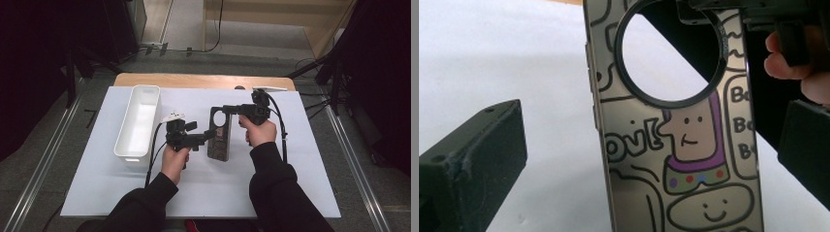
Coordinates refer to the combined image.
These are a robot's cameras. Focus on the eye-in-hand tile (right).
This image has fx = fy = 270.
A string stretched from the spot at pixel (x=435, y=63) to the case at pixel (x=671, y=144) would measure 7 inches.
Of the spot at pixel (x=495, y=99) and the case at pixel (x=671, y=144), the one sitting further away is the spot at pixel (x=495, y=99).
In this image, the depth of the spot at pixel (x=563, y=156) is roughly 8 inches.
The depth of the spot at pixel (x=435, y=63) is 8 inches.
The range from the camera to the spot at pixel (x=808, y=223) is 13 inches.
